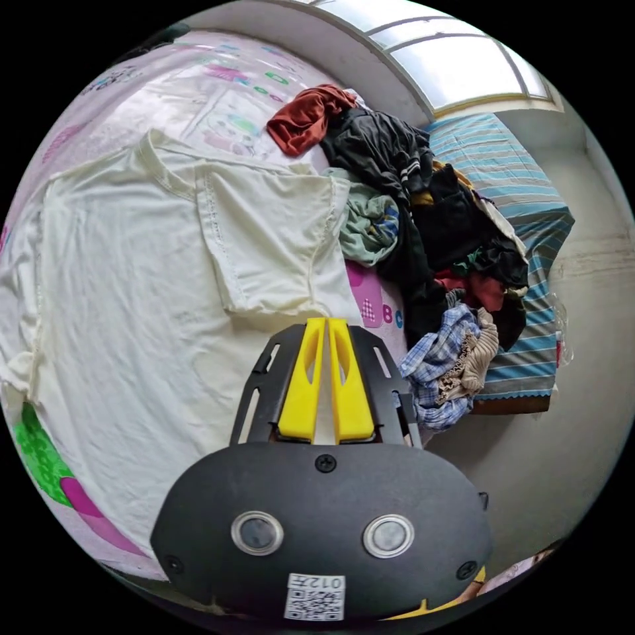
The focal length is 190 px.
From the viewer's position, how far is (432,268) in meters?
0.807

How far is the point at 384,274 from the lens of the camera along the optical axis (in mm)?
564

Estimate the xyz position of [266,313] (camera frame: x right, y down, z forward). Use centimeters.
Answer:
(-8.4, -1.5, 29.1)

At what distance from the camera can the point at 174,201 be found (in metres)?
0.198

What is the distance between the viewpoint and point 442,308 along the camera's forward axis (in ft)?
2.154

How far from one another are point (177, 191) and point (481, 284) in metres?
1.182

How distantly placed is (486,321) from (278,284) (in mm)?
897

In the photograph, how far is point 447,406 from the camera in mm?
597

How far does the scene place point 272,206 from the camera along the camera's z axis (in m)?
0.313

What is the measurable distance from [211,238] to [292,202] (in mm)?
187

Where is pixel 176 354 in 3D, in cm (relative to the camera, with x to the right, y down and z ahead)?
(-18.9, 4.2, 20.3)

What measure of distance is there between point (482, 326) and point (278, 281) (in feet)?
2.845

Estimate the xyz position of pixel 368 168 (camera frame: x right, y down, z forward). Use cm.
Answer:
(16.0, -49.0, 46.1)

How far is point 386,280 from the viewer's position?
59.7 cm

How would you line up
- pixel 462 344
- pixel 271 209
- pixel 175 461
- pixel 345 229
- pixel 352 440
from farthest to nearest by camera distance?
pixel 462 344
pixel 345 229
pixel 271 209
pixel 175 461
pixel 352 440

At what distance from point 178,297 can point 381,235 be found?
1.789 feet

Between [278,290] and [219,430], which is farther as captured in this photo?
[278,290]

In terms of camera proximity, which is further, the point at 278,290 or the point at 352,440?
the point at 278,290

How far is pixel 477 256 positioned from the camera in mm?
724

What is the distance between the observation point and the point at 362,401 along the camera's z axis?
72 millimetres

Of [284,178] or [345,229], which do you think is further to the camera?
[345,229]

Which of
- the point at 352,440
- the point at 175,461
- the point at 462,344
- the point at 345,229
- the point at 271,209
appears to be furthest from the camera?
the point at 462,344
